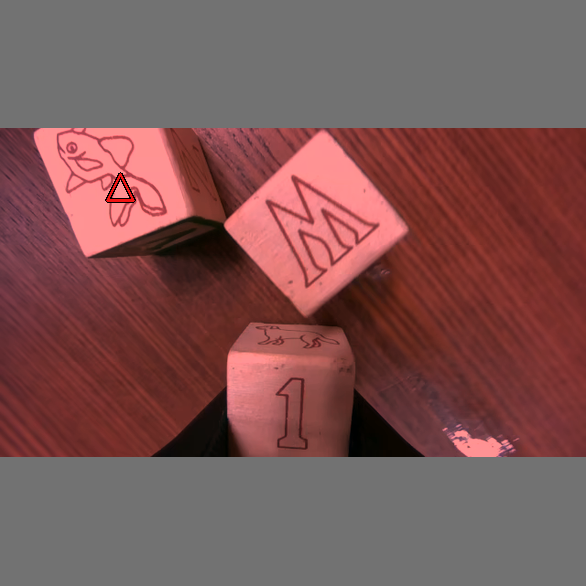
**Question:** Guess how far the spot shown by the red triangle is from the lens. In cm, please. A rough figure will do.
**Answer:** approximately 7 centimetres

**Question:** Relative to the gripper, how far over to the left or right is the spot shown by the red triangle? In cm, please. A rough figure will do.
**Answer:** 4 centimetres left

